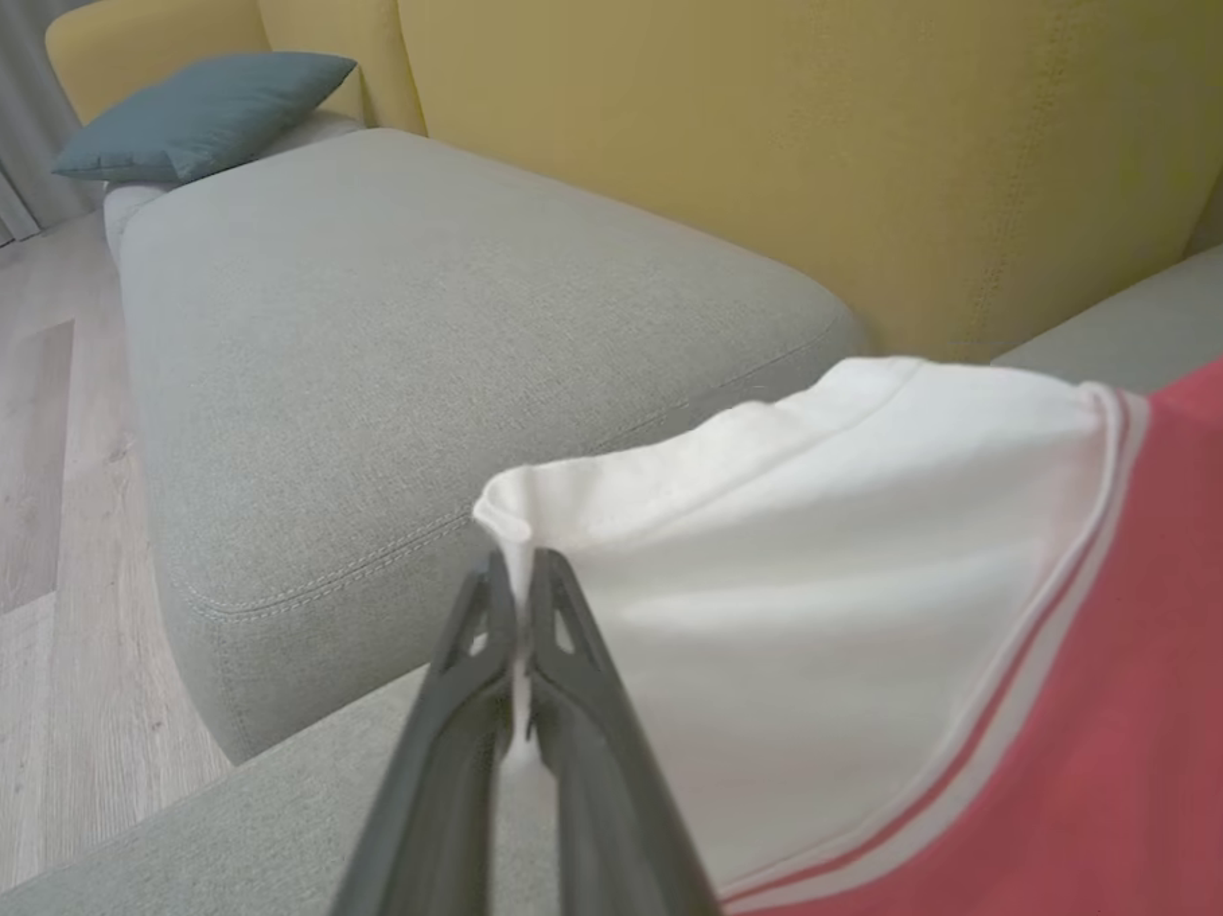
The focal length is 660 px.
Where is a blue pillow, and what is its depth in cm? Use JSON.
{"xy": [206, 116], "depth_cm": 117.8}
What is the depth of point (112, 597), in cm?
90.6
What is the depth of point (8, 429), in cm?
136.8
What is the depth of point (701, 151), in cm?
62.7
